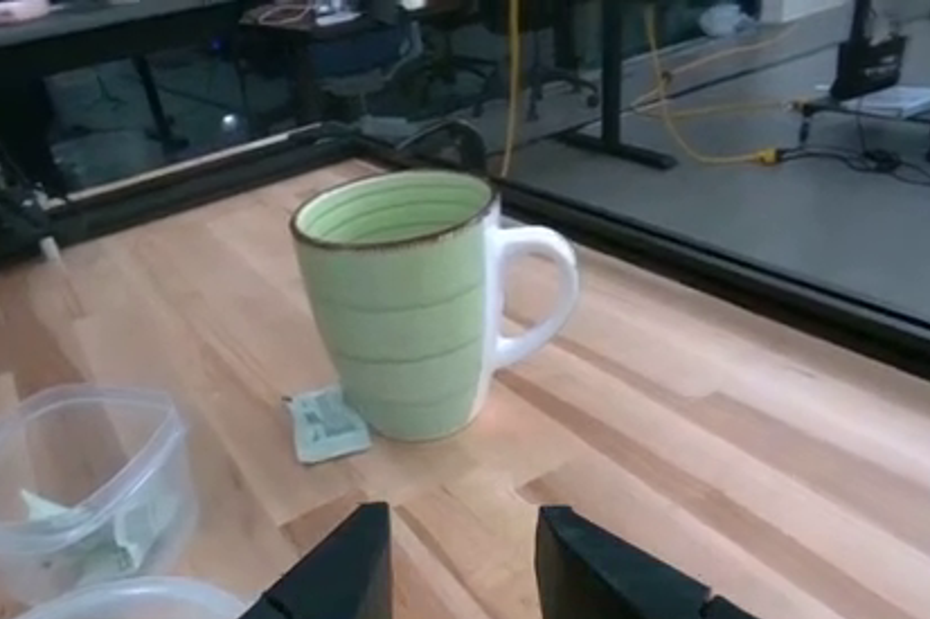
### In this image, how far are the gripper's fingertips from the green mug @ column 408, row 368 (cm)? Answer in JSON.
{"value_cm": 20}

